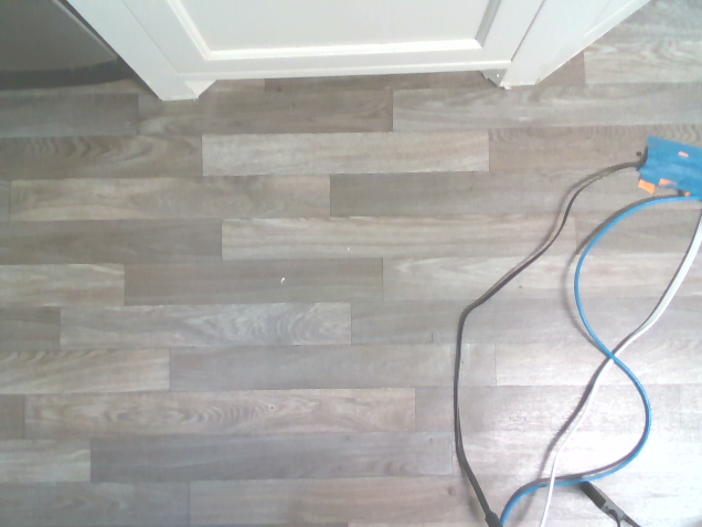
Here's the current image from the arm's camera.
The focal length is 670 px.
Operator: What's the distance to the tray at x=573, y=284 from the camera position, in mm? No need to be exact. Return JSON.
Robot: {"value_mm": null}
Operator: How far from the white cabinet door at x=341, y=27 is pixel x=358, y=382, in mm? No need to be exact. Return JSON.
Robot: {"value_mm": 506}
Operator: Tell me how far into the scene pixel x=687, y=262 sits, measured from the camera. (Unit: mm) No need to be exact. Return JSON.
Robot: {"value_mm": 1011}
